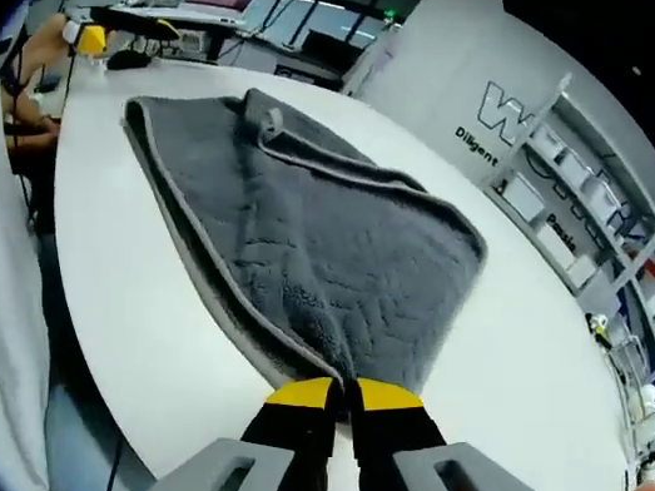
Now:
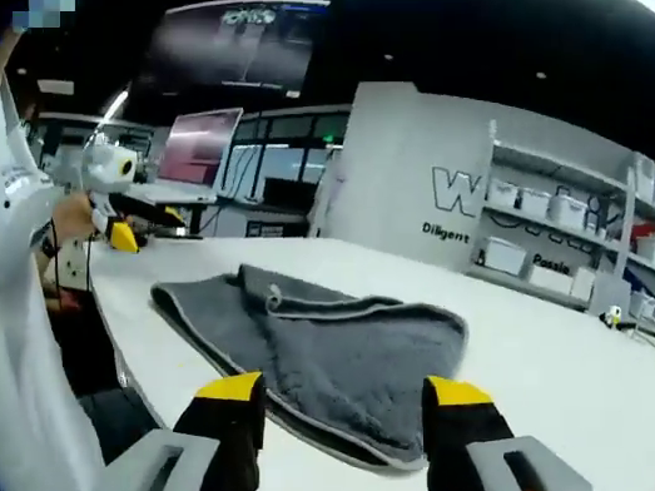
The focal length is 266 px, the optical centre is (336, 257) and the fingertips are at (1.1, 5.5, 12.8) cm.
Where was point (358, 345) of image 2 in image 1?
[362, 224]
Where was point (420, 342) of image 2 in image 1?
[434, 250]
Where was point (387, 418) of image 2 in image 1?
[368, 353]
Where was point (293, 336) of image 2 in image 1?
[281, 185]
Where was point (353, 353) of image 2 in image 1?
[352, 234]
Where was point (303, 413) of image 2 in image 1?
[256, 307]
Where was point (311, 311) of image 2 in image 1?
[314, 159]
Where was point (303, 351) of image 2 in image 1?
[287, 210]
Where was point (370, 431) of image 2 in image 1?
[339, 367]
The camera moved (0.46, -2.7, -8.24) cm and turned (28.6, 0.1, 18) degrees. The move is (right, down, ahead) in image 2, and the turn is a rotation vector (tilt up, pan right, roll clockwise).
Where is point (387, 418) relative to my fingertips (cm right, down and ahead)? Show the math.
In image 1: (368, 353)
Lens distortion: too large to triangulate
Depth ~ 18.3 cm
Right of the camera ~ 4.1 cm
Down from the camera ~ 13.0 cm
From the fingertips = (right, down, depth) - fingertips = (4.1, 13.0, 18.3) - (1.1, 5.5, 12.8) = (3.0, 7.5, 5.5) cm
Would closing now pinch that exact spot? no
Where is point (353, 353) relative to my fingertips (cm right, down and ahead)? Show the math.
In image 1: (352, 234)
Lens distortion: too large to triangulate
Depth ~ 28.5 cm
Right of the camera ~ 1.9 cm
Down from the camera ~ 10.8 cm
From the fingertips = (right, down, depth) - fingertips = (1.9, 10.8, 28.5) - (1.1, 5.5, 12.8) = (0.8, 5.3, 15.7) cm
Would closing now pinch that exact spot? no
